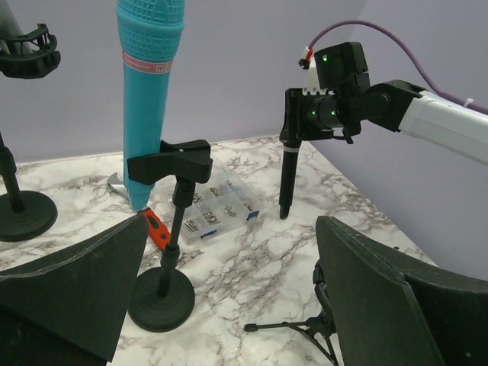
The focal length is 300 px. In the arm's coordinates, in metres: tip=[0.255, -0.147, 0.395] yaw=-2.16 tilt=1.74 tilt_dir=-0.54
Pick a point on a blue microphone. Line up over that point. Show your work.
Blue microphone: at (151, 24)
Going straight down, the gripper lands: below the picture
Gap right in the picture ≈ -0.073 m
Gap up in the picture ≈ 0.115 m
Picture right, in the arm's axes = (cos(yaw), sin(yaw)) = (cos(-2.16), sin(-2.16)) = (-0.556, -0.831)
Picture up, in the arm's axes = (-sin(yaw), cos(yaw)) = (0.831, -0.556)
Move = gap right * picture right + gap up * picture up = -0.073 * (-0.556, -0.831) + 0.115 * (0.831, -0.556) = (0.136, -0.003) m
New position = tip + move = (0.255, -0.147) + (0.136, -0.003) = (0.391, -0.150) m
Distance to move = sqrt(0.136^2 + (-0.003)^2) = 0.136 m
Already lined up (within 0.02 m)? 0.136 >= 0.02, so no
